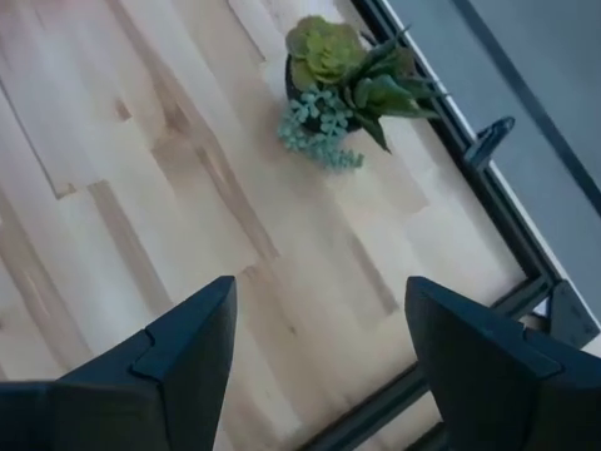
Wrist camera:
How should the TCP move vertically in its camera image, up or down, to point straight at the spiky potted plant at x=352, y=82? up
In image terms, is the spiky potted plant at x=352, y=82 left of the end effector? nope
what's the forward distance to the spiky potted plant at x=352, y=82 from the fingertips along the gripper's pointing direction
Round it. roughly 0.26 m
